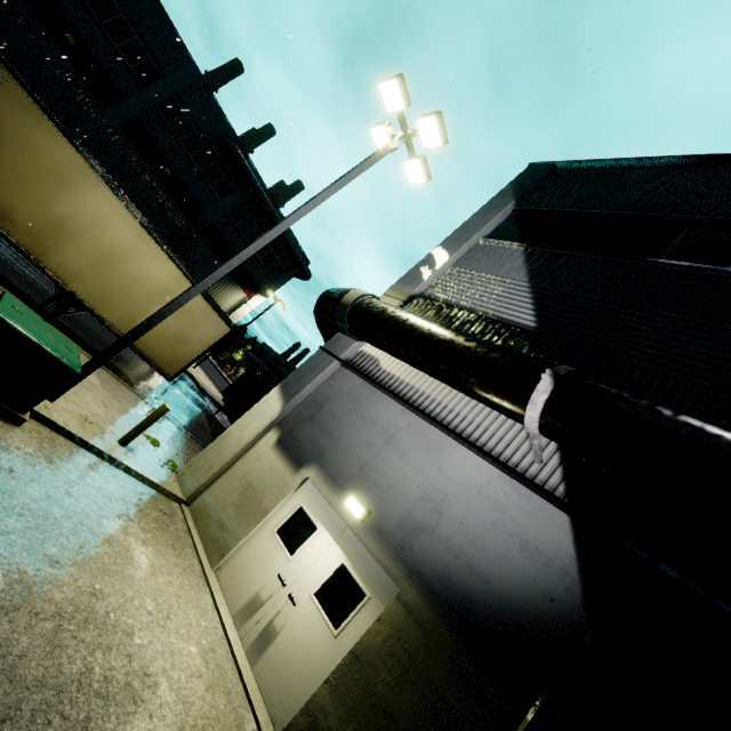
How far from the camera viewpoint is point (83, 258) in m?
9.71

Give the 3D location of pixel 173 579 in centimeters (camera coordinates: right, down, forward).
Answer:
(-314, 349, 596)

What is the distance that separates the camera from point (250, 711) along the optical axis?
5094mm

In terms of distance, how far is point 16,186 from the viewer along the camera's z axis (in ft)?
28.0

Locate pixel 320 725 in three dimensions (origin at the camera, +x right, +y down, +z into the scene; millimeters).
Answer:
(-600, 4791, 4859)

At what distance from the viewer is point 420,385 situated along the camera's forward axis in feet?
26.9

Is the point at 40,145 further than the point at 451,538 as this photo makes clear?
Yes

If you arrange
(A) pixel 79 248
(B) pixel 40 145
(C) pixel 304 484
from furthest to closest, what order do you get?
(A) pixel 79 248 > (B) pixel 40 145 > (C) pixel 304 484

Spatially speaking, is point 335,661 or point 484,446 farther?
point 484,446

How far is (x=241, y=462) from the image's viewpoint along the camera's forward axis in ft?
29.0

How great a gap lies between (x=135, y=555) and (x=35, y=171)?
911cm

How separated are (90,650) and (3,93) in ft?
36.0

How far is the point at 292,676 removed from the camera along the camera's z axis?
17.8 feet

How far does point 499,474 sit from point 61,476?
22.8ft

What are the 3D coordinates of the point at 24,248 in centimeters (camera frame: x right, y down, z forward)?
(-837, -287, 897)

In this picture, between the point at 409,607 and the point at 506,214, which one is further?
the point at 506,214

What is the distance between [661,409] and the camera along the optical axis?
4375mm

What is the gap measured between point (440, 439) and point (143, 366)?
52.3 feet

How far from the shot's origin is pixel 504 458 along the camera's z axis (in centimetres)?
632

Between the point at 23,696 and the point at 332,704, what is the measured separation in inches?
142

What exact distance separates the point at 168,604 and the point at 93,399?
5.42 m

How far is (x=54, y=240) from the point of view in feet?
30.3

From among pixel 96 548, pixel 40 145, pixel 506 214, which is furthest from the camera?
pixel 506 214
